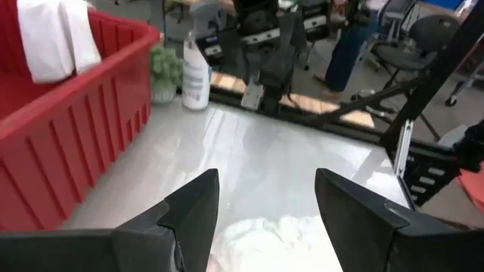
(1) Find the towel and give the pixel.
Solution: (280, 234)
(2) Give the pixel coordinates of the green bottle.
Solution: I can't answer that: there isn't a green bottle in the photo.
